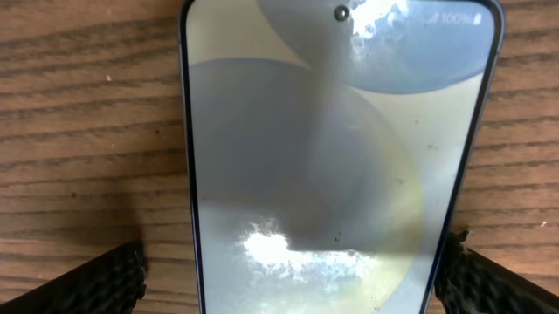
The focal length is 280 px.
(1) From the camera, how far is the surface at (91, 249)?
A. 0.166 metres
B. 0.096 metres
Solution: B
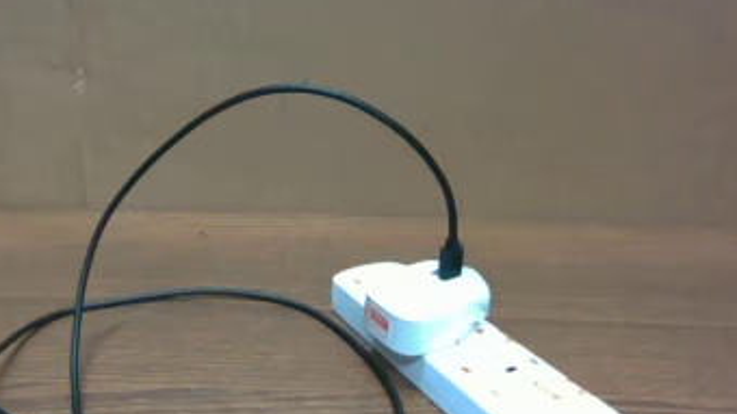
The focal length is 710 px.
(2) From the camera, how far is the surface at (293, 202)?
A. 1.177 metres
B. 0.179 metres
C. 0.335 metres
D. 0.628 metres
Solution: D
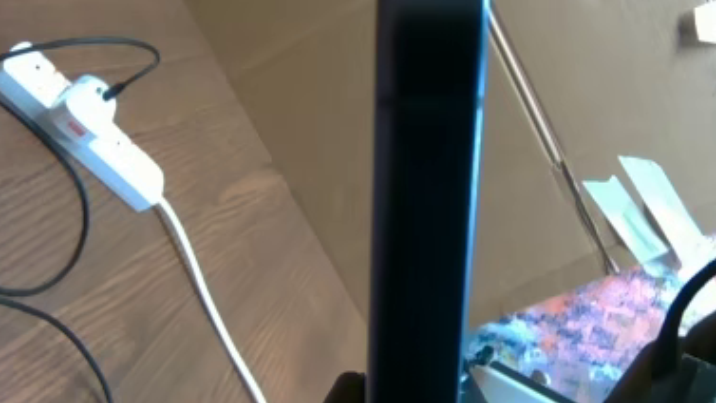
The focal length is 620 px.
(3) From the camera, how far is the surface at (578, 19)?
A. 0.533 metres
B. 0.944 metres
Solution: B
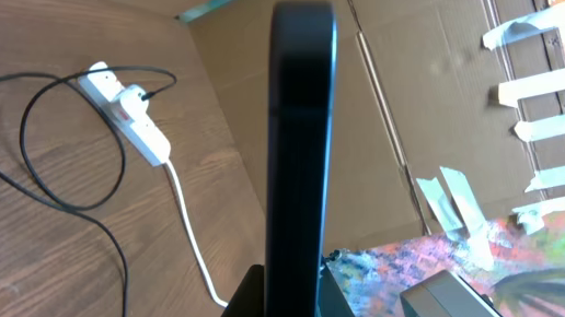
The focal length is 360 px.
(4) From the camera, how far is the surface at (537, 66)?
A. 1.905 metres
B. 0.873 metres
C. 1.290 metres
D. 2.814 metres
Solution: B
